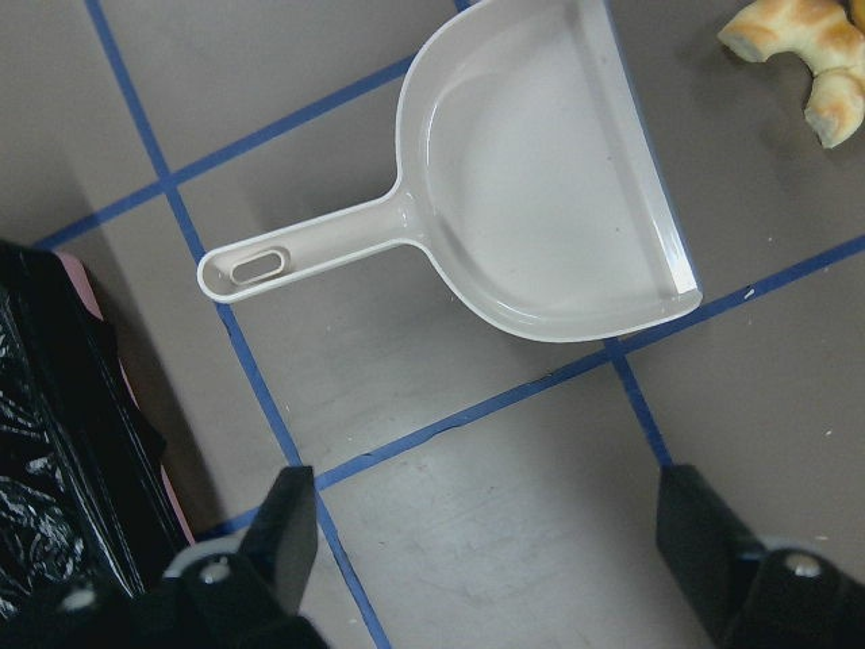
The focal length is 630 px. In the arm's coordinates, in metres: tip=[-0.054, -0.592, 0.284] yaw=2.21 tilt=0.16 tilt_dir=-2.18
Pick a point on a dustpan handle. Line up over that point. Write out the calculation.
Dustpan handle: at (250, 267)
Spot straight below the gripper: (491, 357)
Error right in the image ≈ -0.137 m
Error up in the image ≈ 0.062 m
Image right, in the arm's axes = (cos(yaw), sin(yaw)) = (cos(2.21), sin(2.21)) = (-0.597, 0.803)
Image up, in the arm's axes = (-sin(yaw), cos(yaw)) = (-0.803, -0.597)
Move = error right * image right + error up * image up = -0.137 * (-0.597, 0.803) + 0.062 * (-0.803, -0.597) = (0.032, -0.147) m
Goal = tip + move = (-0.054, -0.592) + (0.032, -0.147) = (-0.022, -0.739) m
Length of the move = sqrt(0.032^2 + (-0.147)^2) = 0.150 m
Lined up already (within 0.02 m)? 0.150 >= 0.02, so no
